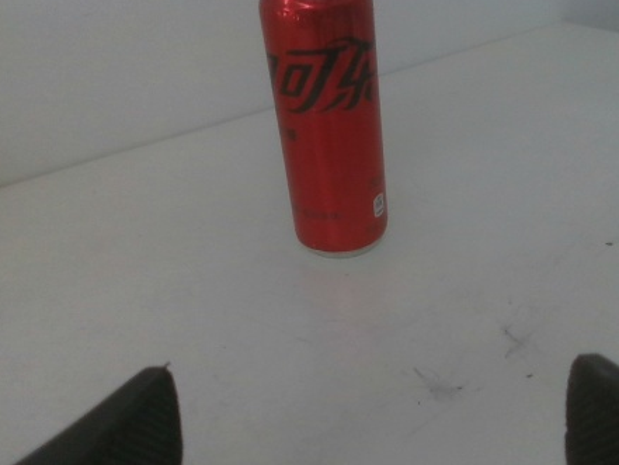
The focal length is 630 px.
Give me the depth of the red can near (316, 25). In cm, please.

Somewhere near 28.5 cm.

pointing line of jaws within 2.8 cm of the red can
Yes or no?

No

